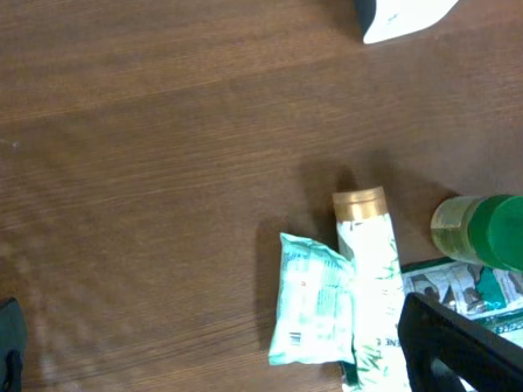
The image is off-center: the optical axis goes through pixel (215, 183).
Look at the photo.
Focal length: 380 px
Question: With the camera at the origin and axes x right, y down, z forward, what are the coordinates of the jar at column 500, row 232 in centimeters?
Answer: [23.9, 4.2, 31.5]

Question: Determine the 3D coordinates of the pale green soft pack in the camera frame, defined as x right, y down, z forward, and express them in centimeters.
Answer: [9.3, 15.3, 36.3]

